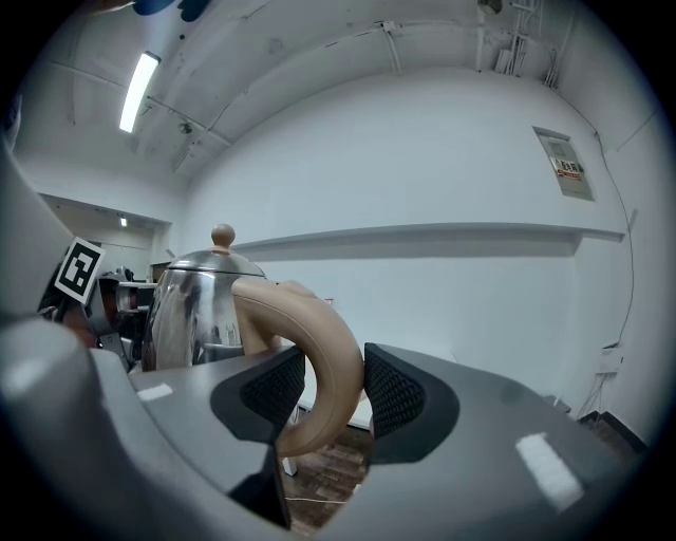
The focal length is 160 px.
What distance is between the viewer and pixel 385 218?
809mm

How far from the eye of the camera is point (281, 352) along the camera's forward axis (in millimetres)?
91

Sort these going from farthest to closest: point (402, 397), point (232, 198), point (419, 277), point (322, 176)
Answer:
1. point (232, 198)
2. point (322, 176)
3. point (419, 277)
4. point (402, 397)

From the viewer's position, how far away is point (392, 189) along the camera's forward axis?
80.0 centimetres

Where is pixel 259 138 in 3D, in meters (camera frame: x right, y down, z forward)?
(-0.905, -1.490, 1.423)

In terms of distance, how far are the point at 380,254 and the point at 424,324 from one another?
0.496 metres

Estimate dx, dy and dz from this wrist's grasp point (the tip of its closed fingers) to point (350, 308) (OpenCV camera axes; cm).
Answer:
(8.4, 20.5, 92.0)

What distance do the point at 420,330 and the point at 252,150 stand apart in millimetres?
2305

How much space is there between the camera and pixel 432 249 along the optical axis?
33.22 inches

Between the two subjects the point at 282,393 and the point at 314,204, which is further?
the point at 314,204

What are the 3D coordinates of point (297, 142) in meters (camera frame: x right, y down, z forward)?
(-0.353, -1.093, 1.145)

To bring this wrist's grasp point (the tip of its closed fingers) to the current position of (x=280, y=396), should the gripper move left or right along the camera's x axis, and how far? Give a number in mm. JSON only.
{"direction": "left", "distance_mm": 28}

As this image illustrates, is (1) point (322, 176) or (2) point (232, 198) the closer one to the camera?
(1) point (322, 176)

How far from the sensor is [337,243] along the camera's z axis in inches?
42.97

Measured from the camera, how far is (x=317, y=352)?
3.65 inches

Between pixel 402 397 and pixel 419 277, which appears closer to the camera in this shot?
pixel 402 397

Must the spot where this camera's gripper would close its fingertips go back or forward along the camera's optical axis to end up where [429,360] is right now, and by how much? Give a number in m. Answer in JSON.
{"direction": "back", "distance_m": 0.031}

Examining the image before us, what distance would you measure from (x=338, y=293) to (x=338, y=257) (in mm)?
244

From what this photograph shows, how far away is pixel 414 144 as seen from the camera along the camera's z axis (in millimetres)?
758

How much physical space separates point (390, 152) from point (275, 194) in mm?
902

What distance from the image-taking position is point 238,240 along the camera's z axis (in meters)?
1.335

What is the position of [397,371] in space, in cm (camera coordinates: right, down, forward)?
(3.1, 5.3, 7.2)

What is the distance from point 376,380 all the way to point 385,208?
2.807 feet

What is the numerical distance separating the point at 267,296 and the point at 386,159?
1046 mm

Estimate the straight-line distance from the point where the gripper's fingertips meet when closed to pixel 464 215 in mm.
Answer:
885

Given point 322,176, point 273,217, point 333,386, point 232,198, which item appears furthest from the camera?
point 232,198

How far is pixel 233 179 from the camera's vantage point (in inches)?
59.98
